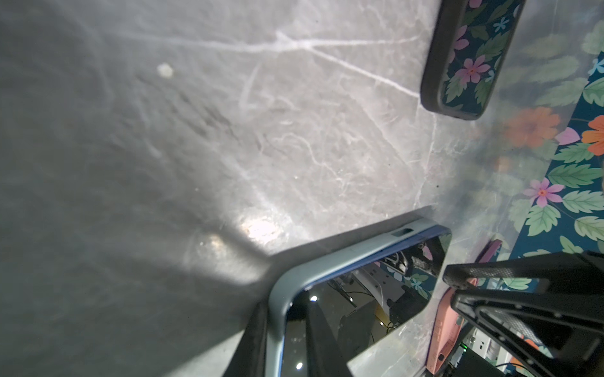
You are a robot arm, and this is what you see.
(1) Need depth of the spot at column 359, row 28 from the camera. A rough figure will do. Use a full sentence.
Solution: The spot at column 359, row 28 is at a depth of 8 cm.
(2) Estimate depth: the spot at column 503, row 134. A rough figure will do. Use a full sentence.
Solution: Seen from the camera, the spot at column 503, row 134 lies at a depth of 24 cm.
(3) How far from the camera would you say the spot at column 123, row 357 is? A rough figure will do. Use a full sentence.
Solution: The camera's distance to the spot at column 123, row 357 comes out to 6 cm.
(4) Which object lies further away from the lens, the spot at column 196, row 220 or the spot at column 414, row 126? Use a full sentence.
Solution: From the camera's viewpoint, the farther of the spot at column 196, row 220 and the spot at column 414, row 126 is the spot at column 414, row 126.
(5) Which is at less depth: the spot at column 508, row 304 or the spot at column 280, row 107? Use a full sentence.
Solution: Comparing the spot at column 508, row 304 with the spot at column 280, row 107, the nearer to the camera is the spot at column 280, row 107.
(6) Next, the distance between the spot at column 503, row 134 and the spot at column 196, row 220. A rough figure will do. Use a full sentence.
Solution: The 3D distance between the spot at column 503, row 134 and the spot at column 196, row 220 comes to 30 cm.
(7) Estimate the real-world distance between the spot at column 280, row 107 and the spot at column 508, row 304. A rough figure will do. Use a full sentence.
Solution: Going straight from the spot at column 280, row 107 to the spot at column 508, row 304 covers 17 cm.
